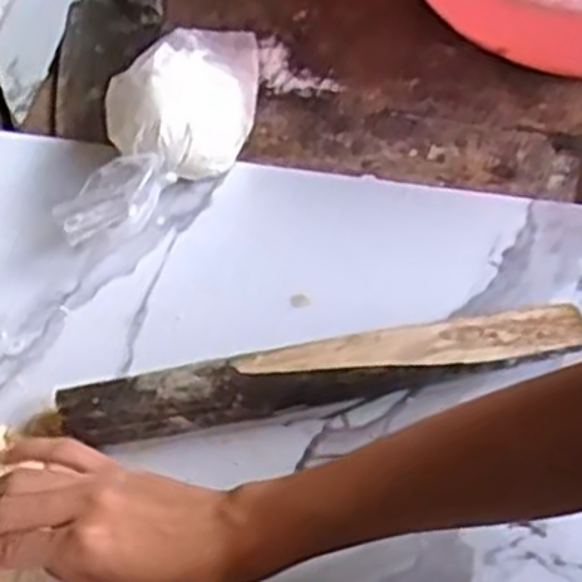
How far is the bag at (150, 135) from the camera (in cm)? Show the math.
Opposite edges: (203, 31), (117, 244)
Real span ≈ 15.5 cm
Span in pixels = √((203 − 117)² + (244 − 31)²) = 230 px
Focal length ≈ 930 px
Depth = focal length × real span ÷ span in pixels = 930 × 15.5 ÷ 230 = 62.7 cm
